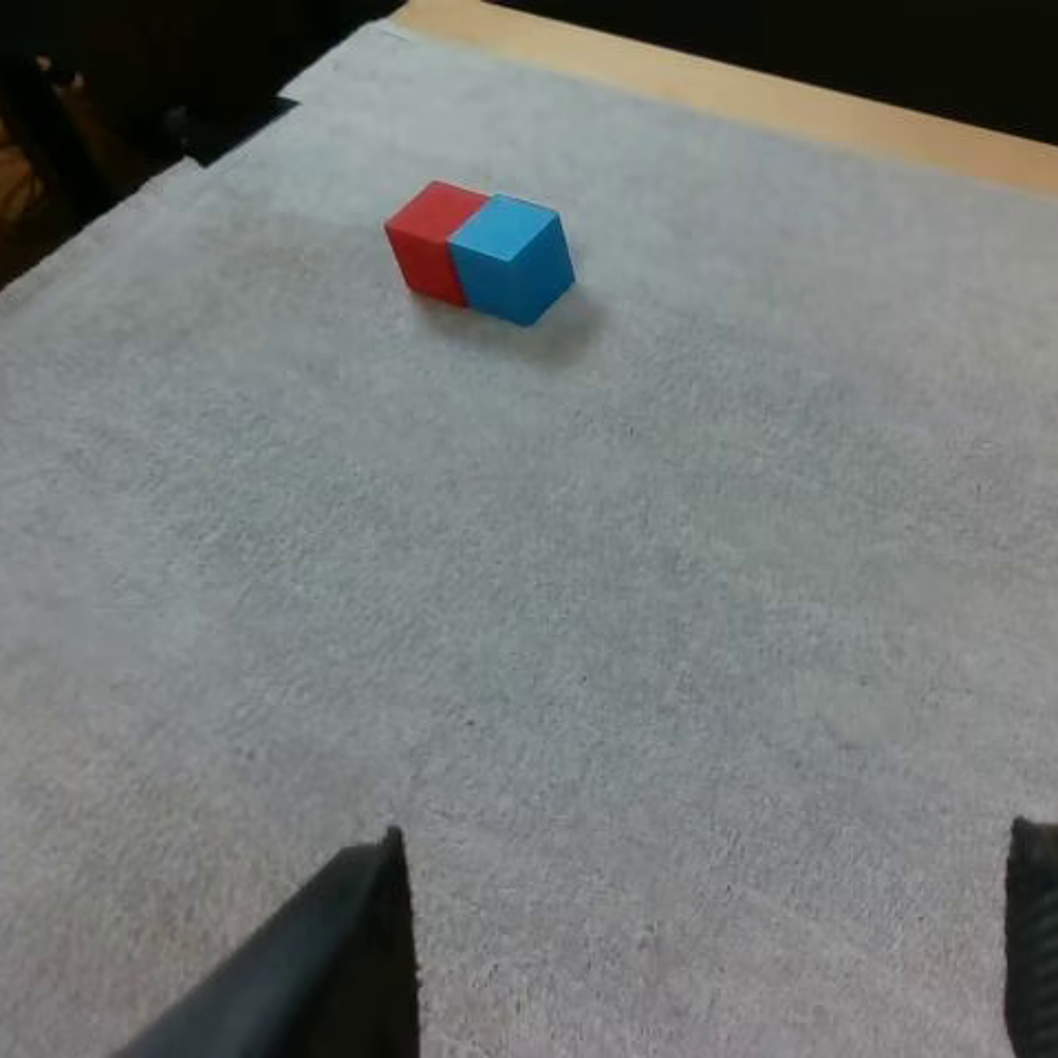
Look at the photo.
Q1. What would you say the width of the small blue cube @ 512,258 is (millimeters)? Roughly is fine.
A1. 61mm.

Q2. Tell me the distance from the camera to the red cube @ 424,225. Measure in millimeters. Roughly is fine.
A2. 634mm.

